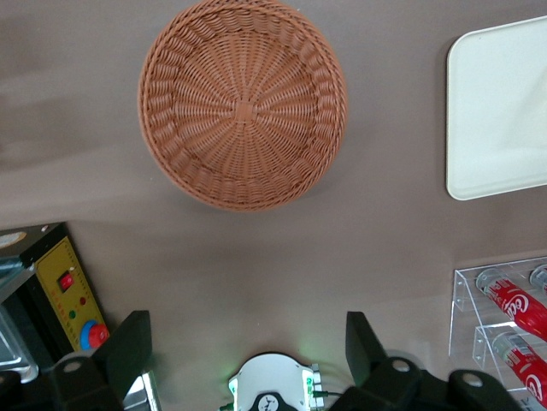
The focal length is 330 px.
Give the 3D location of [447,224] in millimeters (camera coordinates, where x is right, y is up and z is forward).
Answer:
(314, -27, 605)

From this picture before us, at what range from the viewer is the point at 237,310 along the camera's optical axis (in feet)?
2.179

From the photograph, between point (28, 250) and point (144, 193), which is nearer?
point (28, 250)

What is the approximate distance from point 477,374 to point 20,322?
1.981 feet

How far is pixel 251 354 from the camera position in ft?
2.331

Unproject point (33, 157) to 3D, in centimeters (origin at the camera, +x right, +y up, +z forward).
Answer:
(-39.1, 8.4, 53.2)

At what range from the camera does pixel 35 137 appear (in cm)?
52.0

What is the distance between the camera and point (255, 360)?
68.8 cm

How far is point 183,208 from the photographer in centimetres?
57.5

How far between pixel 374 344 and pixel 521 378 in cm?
61.1

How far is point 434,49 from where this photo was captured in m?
0.490

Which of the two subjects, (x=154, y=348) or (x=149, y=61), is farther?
(x=154, y=348)

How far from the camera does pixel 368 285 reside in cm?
65.2

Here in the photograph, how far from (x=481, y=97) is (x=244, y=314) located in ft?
1.864

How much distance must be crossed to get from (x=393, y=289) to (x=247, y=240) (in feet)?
1.013

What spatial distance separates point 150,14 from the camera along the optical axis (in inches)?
18.13

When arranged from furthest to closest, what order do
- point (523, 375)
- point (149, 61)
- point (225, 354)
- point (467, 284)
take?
point (225, 354) > point (467, 284) > point (523, 375) > point (149, 61)

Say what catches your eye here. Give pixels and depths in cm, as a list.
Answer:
- tray (500, 111): 52.8 cm
- black control box (64, 295): 53.9 cm
- basket (244, 103): 49.6 cm
